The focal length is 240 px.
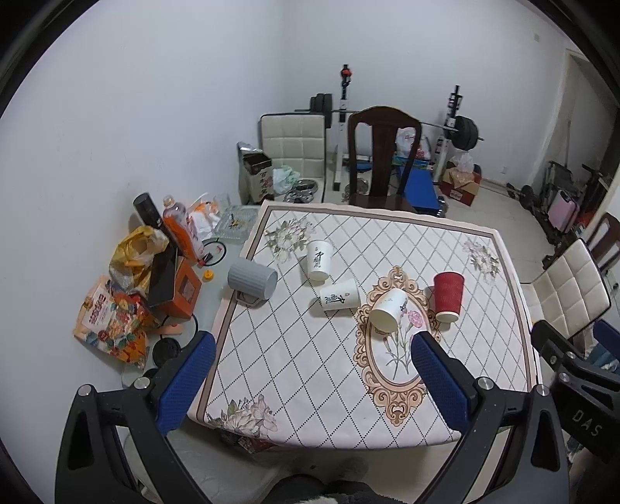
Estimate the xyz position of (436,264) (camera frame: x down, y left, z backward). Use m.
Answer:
(0.005, -0.364, -0.626)

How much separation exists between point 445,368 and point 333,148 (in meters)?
2.44

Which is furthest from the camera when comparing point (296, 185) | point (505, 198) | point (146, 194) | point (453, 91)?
point (505, 198)

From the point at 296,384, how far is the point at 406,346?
25.6 centimetres

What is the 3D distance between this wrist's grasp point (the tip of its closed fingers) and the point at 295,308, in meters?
0.44

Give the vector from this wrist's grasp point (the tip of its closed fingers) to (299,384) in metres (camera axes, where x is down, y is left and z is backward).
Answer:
(0.216, 0.026, -0.317)

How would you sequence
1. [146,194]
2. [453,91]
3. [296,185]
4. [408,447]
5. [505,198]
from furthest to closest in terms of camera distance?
[505,198] > [453,91] > [296,185] > [146,194] > [408,447]

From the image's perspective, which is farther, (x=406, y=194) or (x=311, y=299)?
(x=406, y=194)

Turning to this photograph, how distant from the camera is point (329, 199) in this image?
75.16 inches

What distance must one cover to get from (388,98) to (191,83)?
182.1cm

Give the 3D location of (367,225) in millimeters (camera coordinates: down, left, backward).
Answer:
(-117, -173, -724)

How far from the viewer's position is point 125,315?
425mm

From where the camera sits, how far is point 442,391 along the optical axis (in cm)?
7.9

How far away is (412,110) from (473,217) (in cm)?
115.1

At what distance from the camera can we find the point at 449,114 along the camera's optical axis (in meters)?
1.52

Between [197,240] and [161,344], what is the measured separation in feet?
1.02

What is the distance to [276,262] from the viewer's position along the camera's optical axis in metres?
0.65

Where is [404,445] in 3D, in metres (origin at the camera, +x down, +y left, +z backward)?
(0.370, -0.188, -0.349)

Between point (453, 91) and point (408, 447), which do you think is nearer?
point (408, 447)

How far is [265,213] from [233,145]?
518 millimetres

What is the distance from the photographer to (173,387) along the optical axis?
2.82 inches

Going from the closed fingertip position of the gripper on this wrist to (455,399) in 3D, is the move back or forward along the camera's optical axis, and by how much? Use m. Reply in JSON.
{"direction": "back", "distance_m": 0.062}

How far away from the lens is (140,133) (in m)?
0.45

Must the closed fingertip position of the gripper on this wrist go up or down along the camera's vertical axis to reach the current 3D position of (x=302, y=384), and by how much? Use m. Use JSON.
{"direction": "down", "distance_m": 0.217}

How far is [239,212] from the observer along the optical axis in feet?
2.49

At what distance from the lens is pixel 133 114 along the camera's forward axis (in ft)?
1.29

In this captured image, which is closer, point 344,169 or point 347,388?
point 347,388
